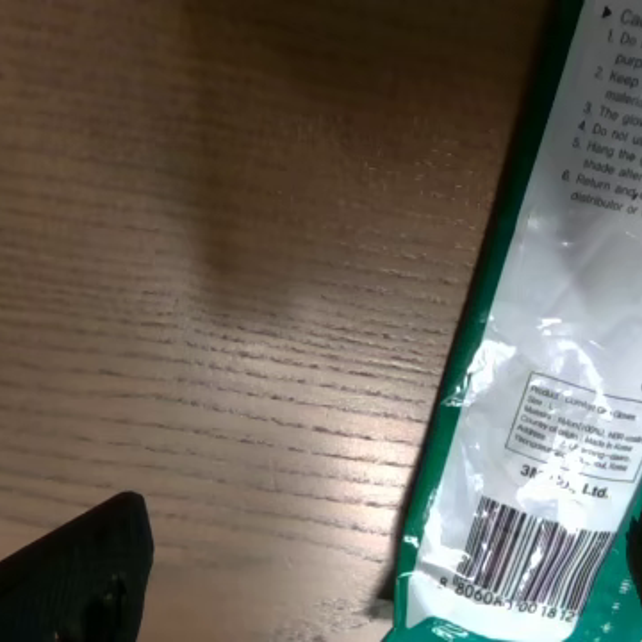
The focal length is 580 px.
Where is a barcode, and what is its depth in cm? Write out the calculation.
Pixel: (532, 562)
Endpoints: (468, 541), (593, 576)
Apparent size = √((593 − 468)² + (576 − 541)²) = 130 px
True size ≈ 3.4 cm
Distance = focal length × true size / apparent size = 580 × 3.4 / 130 = 15.2 cm
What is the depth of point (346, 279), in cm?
13.6
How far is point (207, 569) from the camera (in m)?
0.166
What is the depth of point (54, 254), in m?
0.133
